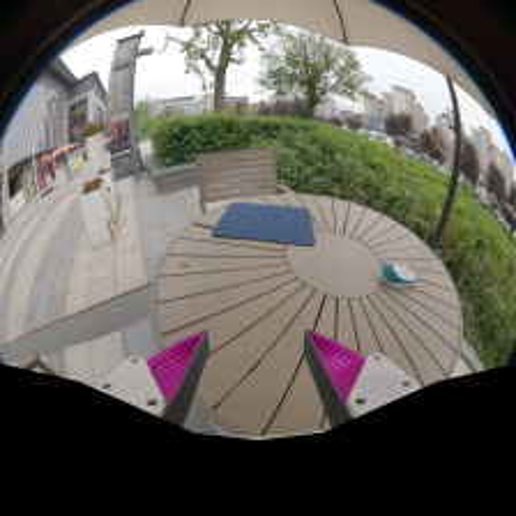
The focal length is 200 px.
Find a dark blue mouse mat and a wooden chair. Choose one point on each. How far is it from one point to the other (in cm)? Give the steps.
Dark blue mouse mat: pixel (266, 224), depth ~ 54.2 cm
Wooden chair: pixel (238, 176), depth ~ 106.9 cm
Offset in the image plane ~ 39.0 cm
Depth offset = 106.9 - 54.2 = 52.7 cm
Distance = sqrt(offset in the image plane**2 + depth offset**2) = sqrt(39.0**2 + 52.7**2) = 65.6 cm
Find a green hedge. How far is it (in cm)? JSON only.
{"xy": [392, 173], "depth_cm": 166.4}
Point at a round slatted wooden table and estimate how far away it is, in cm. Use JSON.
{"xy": [277, 300], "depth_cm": 34.4}
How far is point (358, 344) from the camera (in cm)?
27.3
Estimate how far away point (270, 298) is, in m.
0.348
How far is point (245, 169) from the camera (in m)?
1.073
